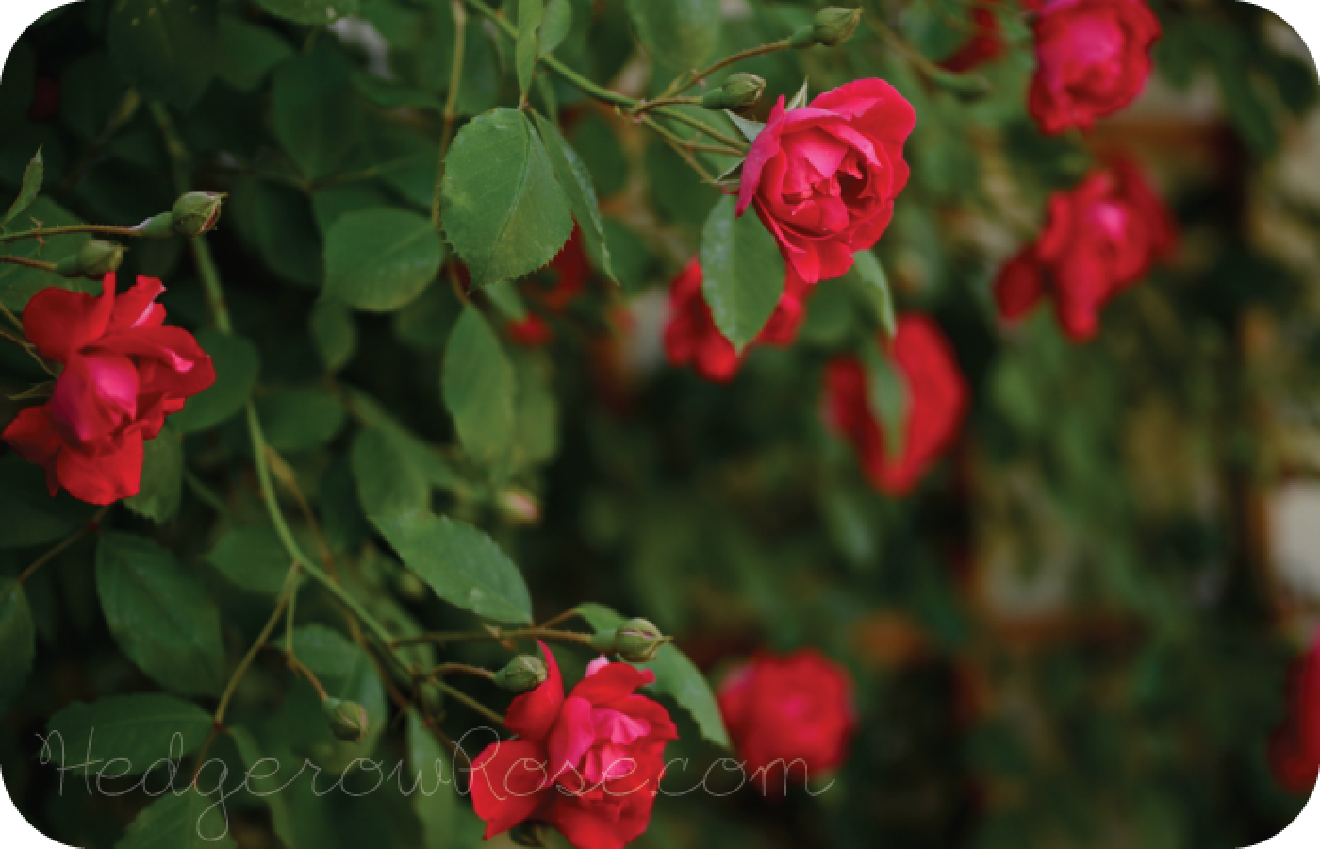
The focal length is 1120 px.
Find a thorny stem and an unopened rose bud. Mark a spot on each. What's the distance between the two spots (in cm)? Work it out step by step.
Thorny stem: pixel (495, 636), depth ≈ 35.2 cm
Unopened rose bud: pixel (632, 640), depth ≈ 33.6 cm
Gap across the image ≈ 4.3 cm
Depth gap = 35.2 - 33.6 = 1.6 cm
Straight-line distance = √(gap across the image² + depth gap²) = √(4.3² + 1.6²) = 4.6 cm
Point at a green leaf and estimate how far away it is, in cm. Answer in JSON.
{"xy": [502, 199], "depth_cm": 32.0}
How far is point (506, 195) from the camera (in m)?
0.321
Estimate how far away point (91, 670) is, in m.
0.493
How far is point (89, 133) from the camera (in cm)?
41.6
